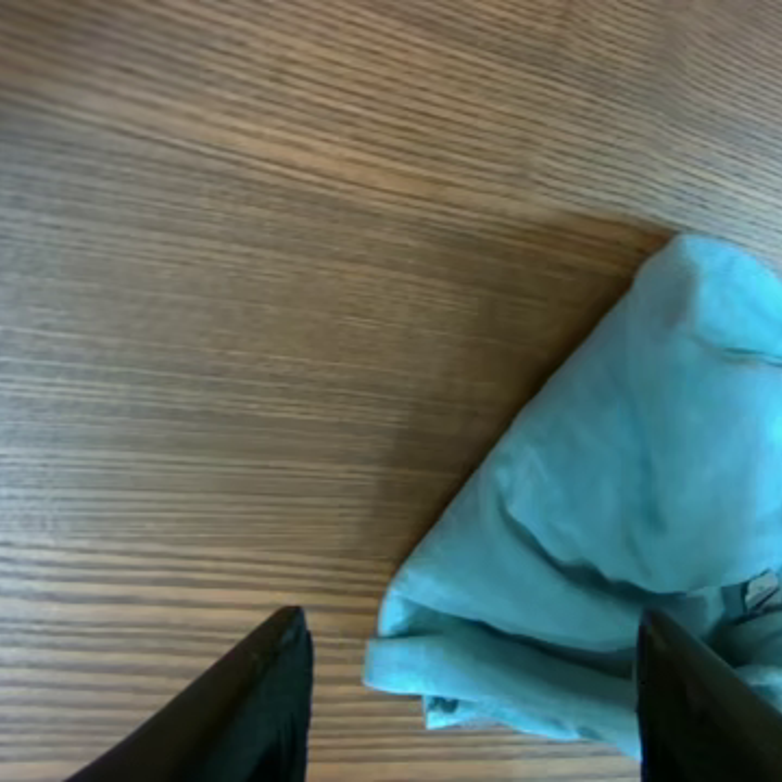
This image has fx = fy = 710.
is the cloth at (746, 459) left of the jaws no
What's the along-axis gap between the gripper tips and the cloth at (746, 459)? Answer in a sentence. Measured along the approach axis, the fingertips are short of the cloth at (746, 459) by 12.5 cm.
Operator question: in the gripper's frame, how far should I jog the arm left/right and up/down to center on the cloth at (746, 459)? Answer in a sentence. In the gripper frame, pointing the fingers straight at the cloth at (746, 459) calls for a shift of 8.7 cm right and 4.7 cm down.
